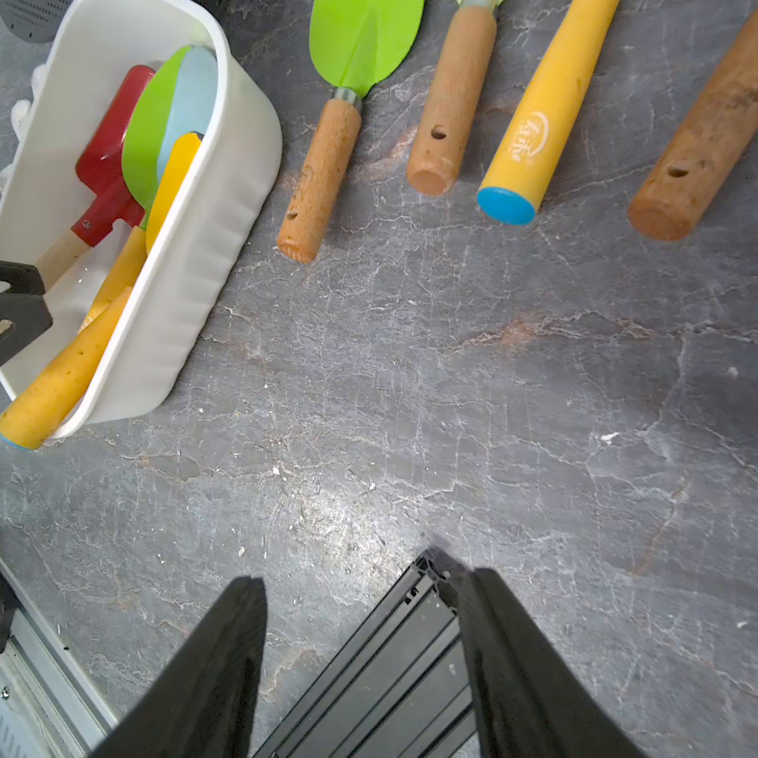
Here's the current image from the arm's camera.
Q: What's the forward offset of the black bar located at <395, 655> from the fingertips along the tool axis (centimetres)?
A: approx. 5.8 centimetres
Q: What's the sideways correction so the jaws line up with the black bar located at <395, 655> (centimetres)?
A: right: 1.4 centimetres
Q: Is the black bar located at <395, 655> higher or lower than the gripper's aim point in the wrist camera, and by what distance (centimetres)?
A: down: 11.1 centimetres
